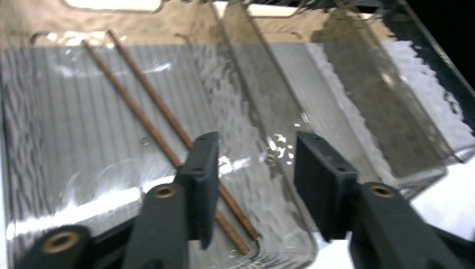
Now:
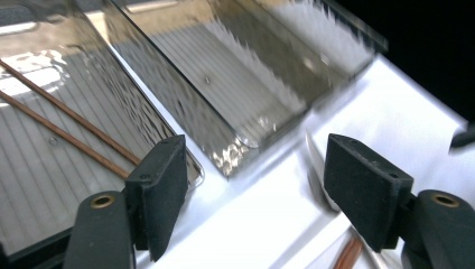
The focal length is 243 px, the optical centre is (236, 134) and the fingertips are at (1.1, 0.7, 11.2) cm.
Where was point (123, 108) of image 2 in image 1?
[217, 120]
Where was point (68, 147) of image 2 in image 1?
[158, 153]
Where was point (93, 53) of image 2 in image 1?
[199, 48]
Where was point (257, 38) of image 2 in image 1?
[356, 75]
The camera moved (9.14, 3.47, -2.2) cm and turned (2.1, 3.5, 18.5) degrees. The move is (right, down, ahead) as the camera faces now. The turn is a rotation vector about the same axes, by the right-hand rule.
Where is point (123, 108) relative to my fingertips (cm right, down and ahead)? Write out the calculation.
Match in image 1: (217, 120)
Lens distortion: small
Without the rotation = (217, 120) rotated by (-2.1, -3.5, -18.5) degrees = (200, 138)
Shift in x = 200 - 123 = 77 px
Pixels from centre = 200 - 236 = -36 px
Depth = (focal length * move right - pixels from centre * move ahead) / shift = (243 * 9.14 - (-36) * (-2.2)) / 77 = (2221.02 - 79.2) / 77 = 2141.82 / 77 = 27.8 cm
Right of the camera = (x - centre x) * depth / focal length = (123 - 236) * 27.8 / 243 = -12.9 cm
Down from the camera = (y - centre y) * depth / focal length = (108 - 134) * 27.8 / 243 = -3.0 cm
From the fingertips = (right, down, depth) - fingertips = (-12.9, -3.0, 27.8) - (1.1, 0.7, 11.2) = (-14.0, -3.7, 16.6) cm
Is that point where the fingertips would close? no
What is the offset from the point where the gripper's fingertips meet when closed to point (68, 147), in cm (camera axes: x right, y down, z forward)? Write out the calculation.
Match in image 1: (158, 153)
Lens distortion: small
Without the rotation = (158, 153) rotated by (-2.1, -3.5, -18.5) degrees = (153, 189)
Shift in x = 153 - 68 = 85 px
Pixels from centre = 153 - 236 = -83 px
Depth = (focal length * move right - pixels from centre * move ahead) / shift = (243 * 9.14 - (-83) * (-2.2)) / 85 = (2221.02 - 182.6) / 85 = 2038.42 / 85 = 24.0 cm
Right of the camera = (x - centre x) * depth / focal length = (68 - 236) * 24.0 / 243 = -16.6 cm
Down from the camera = (y - centre y) * depth / focal length = (147 - 134) * 24.0 / 243 = 1.3 cm
From the fingertips = (right, down, depth) - fingertips = (-16.6, 1.3, 24.0) - (1.1, 0.7, 11.2) = (-17.7, 0.6, 12.8) cm
Is that point where the fingertips would close? no
